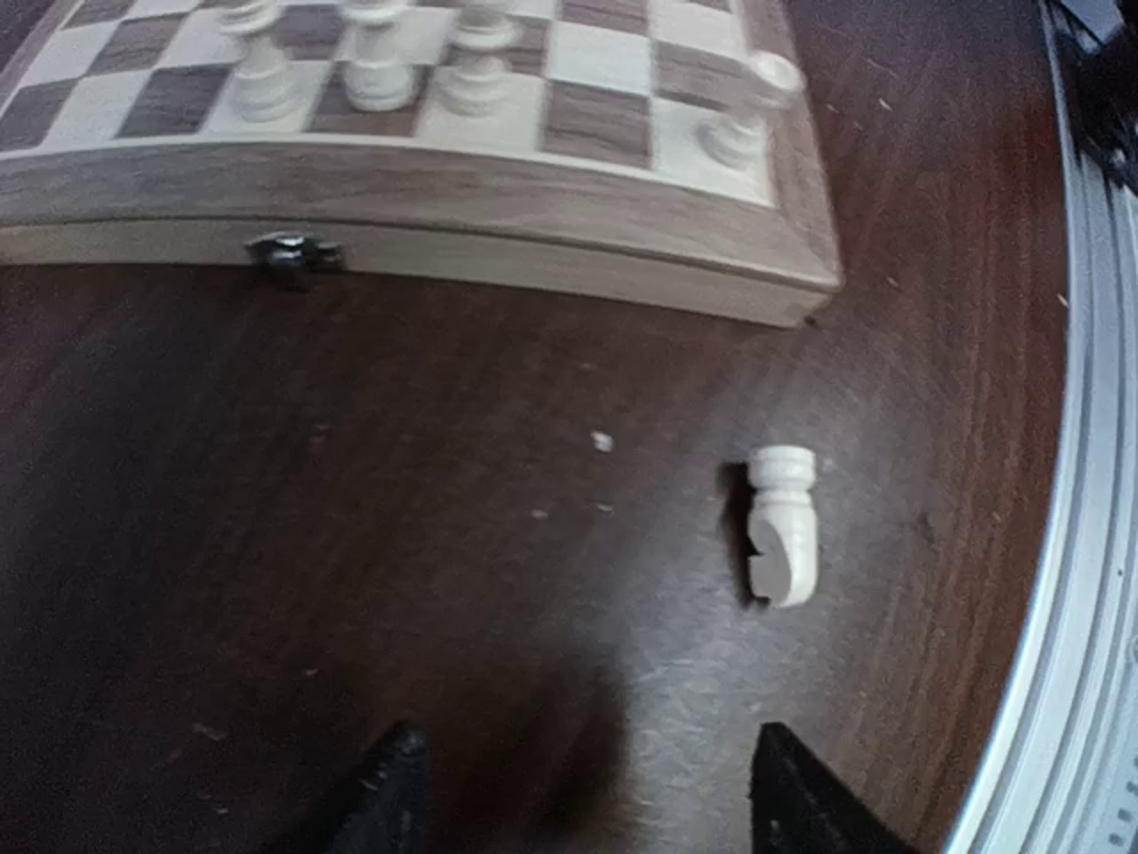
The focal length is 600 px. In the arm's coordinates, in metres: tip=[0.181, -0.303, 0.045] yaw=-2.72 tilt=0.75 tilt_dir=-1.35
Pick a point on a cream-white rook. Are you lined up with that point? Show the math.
Cream-white rook: pixel (733, 137)
Going straight down, the gripper lands at: (561, 724)
Error right in the image ≈ 0.038 m
Error up in the image ≈ 0.143 m
Image right, in the arm's axes = (cos(yaw), sin(yaw)) = (cos(-2.72), sin(-2.72)) = (-0.912, -0.409)
Image up, in the arm's axes = (-sin(yaw), cos(yaw)) = (0.409, -0.912)
Move = error right * image right + error up * image up = 0.038 * (-0.912, -0.409) + 0.143 * (0.409, -0.912) = (0.024, -0.146) m
Goal = tip + move = (0.181, -0.303) + (0.024, -0.146) = (0.205, -0.449) m
Length of the move = sqrt(0.024^2 + (-0.146)^2) = 0.148 m
Lined up (within 0.02 m)? 0.148 >= 0.02, so no
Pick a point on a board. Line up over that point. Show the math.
Board: pixel (582, 187)
Going straight down, the gripper lands at: (561, 724)
Error right in the image ≈ -0.001 m
Error up in the image ≈ 0.124 m
Image right, in the arm's axes = (cos(yaw), sin(yaw)) = (cos(-2.72), sin(-2.72)) = (-0.912, -0.409)
Image up, in the arm's axes = (-sin(yaw), cos(yaw)) = (0.409, -0.912)
Move = error right * image right + error up * image up = -0.001 * (-0.912, -0.409) + 0.124 * (0.409, -0.912) = (0.052, -0.113) m
Goal = tip + move = (0.181, -0.303) + (0.052, -0.113) = (0.233, -0.416) m
Length of the move = sqrt(0.052^2 + (-0.113)^2) = 0.124 m
Lined up to begin with (within 0.02 m)? 0.124 >= 0.02, so no
